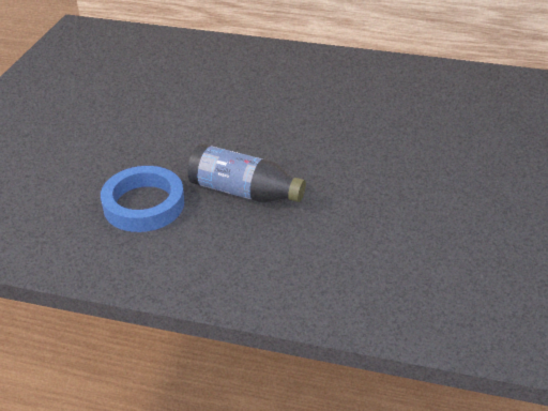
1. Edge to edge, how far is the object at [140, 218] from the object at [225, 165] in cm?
1
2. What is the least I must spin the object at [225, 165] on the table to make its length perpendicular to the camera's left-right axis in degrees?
67
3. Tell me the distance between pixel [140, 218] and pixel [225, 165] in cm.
13
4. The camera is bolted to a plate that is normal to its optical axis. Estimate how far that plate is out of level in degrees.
49
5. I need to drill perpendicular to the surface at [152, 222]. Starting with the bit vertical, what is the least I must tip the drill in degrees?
89
